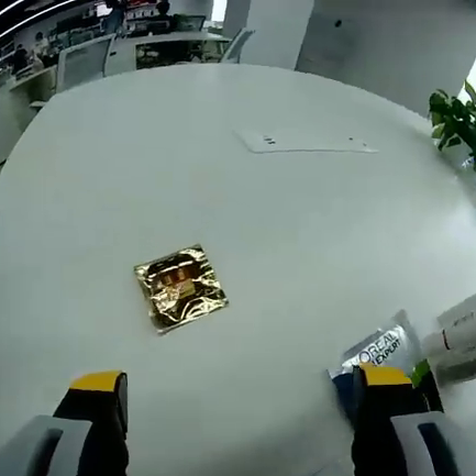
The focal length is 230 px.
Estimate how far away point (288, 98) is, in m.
0.449
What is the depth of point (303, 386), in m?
0.160
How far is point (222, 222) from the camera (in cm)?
22.6
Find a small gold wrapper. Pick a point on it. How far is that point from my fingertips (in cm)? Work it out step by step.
Where the fingertips would meet: at (236, 353), depth ≈ 12.4 cm
Small gold wrapper: at (178, 283), depth ≈ 18.8 cm
Ahead = object depth - fingertip depth = 18.8 - 12.4 = 6.4 cm
Right of the fingertips ≈ -4.9 cm
Down from the fingertips ≈ -3.4 cm
Distance = sqrt(ahead^2 + right^2 + down^2) = sqrt(6.4^2 + (-4.9)^2 + (-3.4)^2) = 8.7 cm
